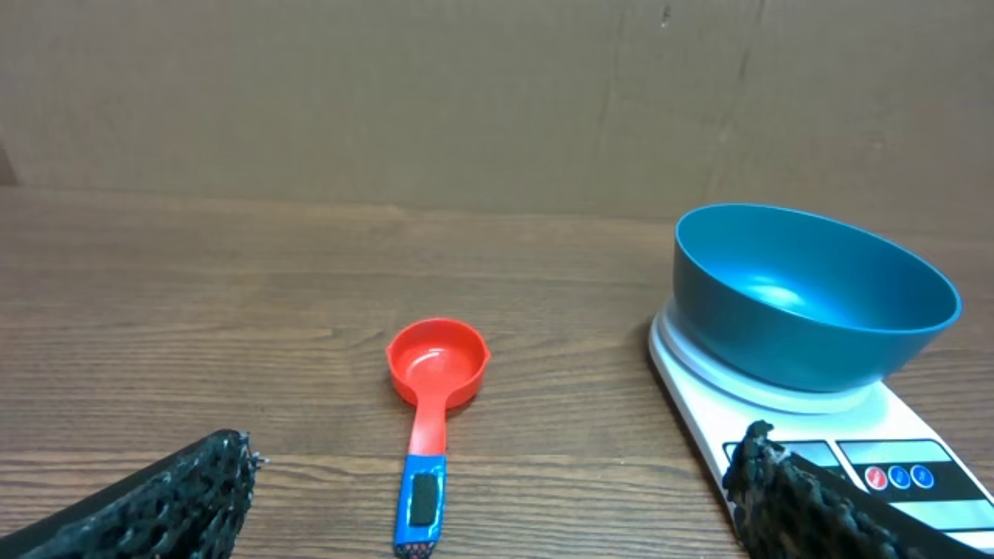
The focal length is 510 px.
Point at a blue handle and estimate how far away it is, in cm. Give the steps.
Position in the image: (423, 486)
Opposite edges: (398, 503), (442, 508)
Size in pixels = √((442 − 398)² + (508 − 503)²) = 44 px
True size ≈ 2.3 cm
Depth = focal length × true size / size in pixels = 510 × 2.3 / 44 = 26.7 cm
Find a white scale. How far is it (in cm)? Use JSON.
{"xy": [854, 429], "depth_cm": 30.8}
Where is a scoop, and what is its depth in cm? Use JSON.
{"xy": [437, 351], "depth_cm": 35.8}
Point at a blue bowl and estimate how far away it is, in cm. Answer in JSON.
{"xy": [813, 303], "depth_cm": 38.8}
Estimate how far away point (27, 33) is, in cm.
49.6
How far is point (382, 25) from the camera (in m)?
0.509
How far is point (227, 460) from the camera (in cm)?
8.9
